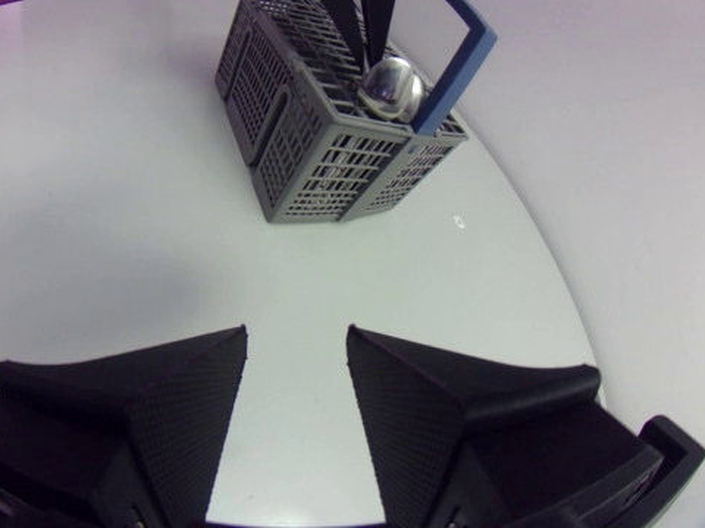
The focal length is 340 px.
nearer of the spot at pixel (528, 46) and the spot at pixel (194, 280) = spot at pixel (194, 280)
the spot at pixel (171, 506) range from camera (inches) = 2.3
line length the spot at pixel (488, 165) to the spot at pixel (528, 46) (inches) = 10.5
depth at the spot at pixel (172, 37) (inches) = 12.6
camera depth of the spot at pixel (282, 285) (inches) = 9.6
